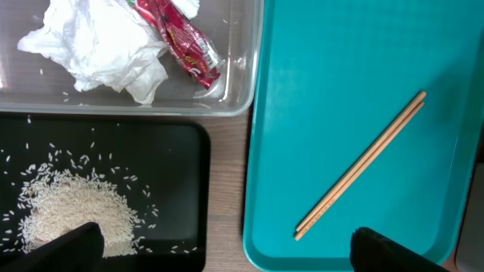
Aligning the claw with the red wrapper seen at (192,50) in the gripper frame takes 4 cm left and 4 cm up.
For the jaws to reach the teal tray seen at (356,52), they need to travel 16 cm right, 3 cm up and 26 cm forward.
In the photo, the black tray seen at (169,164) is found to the left of the gripper.
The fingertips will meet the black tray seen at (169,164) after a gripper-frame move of 7 cm left, 9 cm down and 20 cm forward.
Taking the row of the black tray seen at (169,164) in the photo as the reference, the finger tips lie below it.
